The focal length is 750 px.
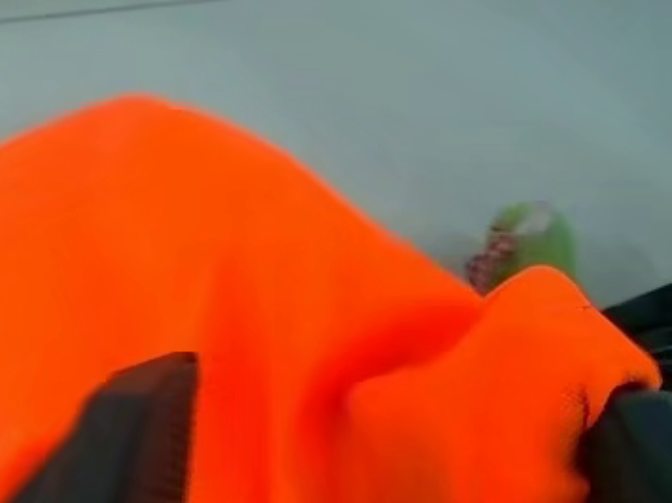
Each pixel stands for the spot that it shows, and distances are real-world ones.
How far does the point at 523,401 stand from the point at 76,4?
27.3cm

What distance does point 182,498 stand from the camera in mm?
83

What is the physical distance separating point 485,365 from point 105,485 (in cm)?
4.6

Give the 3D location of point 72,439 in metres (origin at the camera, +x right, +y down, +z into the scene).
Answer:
(-0.026, 0.018, 0.071)

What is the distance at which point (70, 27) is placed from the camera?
0.934ft

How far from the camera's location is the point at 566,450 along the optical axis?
3.14 inches

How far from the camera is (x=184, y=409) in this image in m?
0.088

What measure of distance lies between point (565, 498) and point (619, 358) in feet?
0.058

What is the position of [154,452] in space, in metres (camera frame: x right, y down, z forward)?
(-0.018, 0.020, 0.073)

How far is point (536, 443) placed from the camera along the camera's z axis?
0.081m

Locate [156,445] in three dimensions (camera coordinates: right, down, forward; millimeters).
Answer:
(-18, 20, 74)

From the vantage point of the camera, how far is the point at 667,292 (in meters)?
0.258

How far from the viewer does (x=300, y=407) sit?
0.110 meters

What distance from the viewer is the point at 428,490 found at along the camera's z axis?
0.263ft

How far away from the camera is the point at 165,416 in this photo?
0.257 ft

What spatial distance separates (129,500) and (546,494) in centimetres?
4.3
